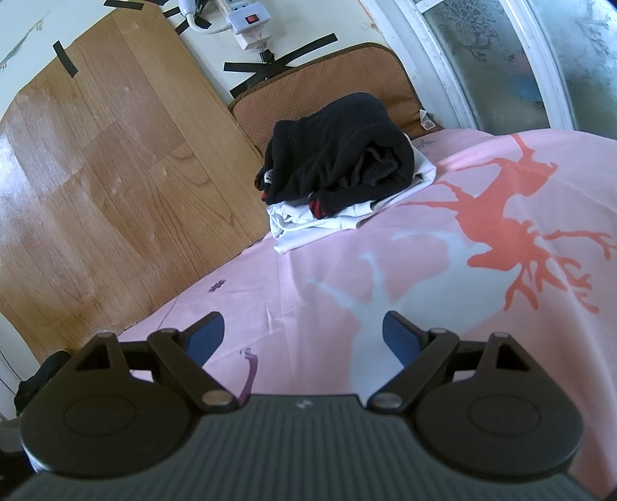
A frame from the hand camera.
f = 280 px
1. What's the depth to the white garment at x=308, y=227 (centimeters)? Reply in plain English.
From the lens, the white garment at x=308, y=227 is about 36 cm away.
2. What's the depth to the brown cushion at x=339, y=81 (centimeters)? Reply in plain English.
From the lens, the brown cushion at x=339, y=81 is about 46 cm away.
3. What's the depth to the point at x=369, y=264 (centimeters)? Reply in plain English.
From the lens, the point at x=369, y=264 is about 23 cm away.
4. What's the depth to the black garment at x=339, y=154 (centimeters)? Reply in plain English.
From the lens, the black garment at x=339, y=154 is about 31 cm away.
5. What's the depth to the point at x=89, y=58 (centimeters)? Reply in plain English.
From the lens, the point at x=89, y=58 is about 35 cm away.
